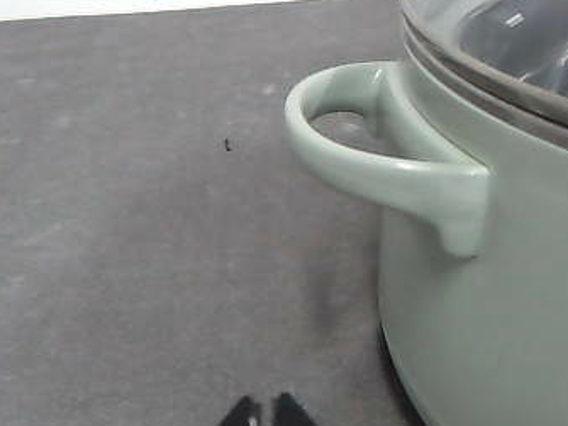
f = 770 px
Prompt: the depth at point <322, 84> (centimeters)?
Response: 22.9 cm.

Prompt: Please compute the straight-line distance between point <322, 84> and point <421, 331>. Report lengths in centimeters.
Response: 7.8 cm.

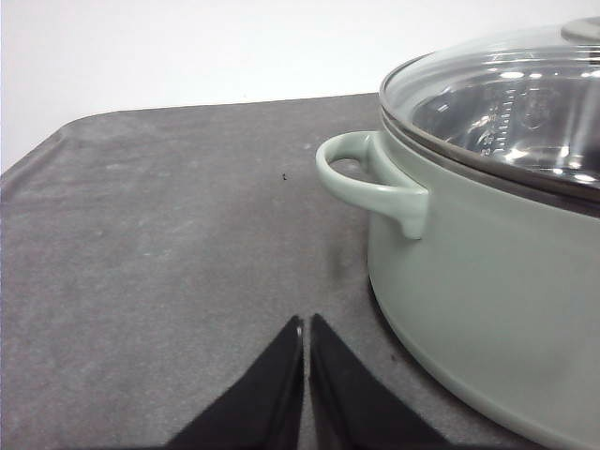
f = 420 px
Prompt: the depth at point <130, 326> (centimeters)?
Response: 29.9 cm.

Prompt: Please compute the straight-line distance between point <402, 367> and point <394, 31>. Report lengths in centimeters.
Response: 58.0 cm.

